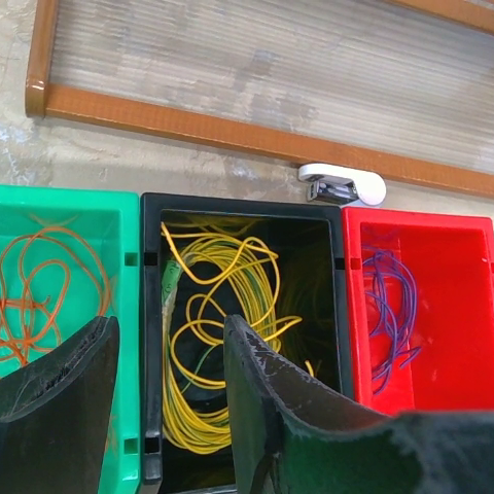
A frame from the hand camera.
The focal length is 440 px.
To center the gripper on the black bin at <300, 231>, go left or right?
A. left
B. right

B.

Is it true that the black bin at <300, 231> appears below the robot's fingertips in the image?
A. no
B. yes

A.

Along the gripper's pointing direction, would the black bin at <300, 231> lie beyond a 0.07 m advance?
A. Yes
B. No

A.

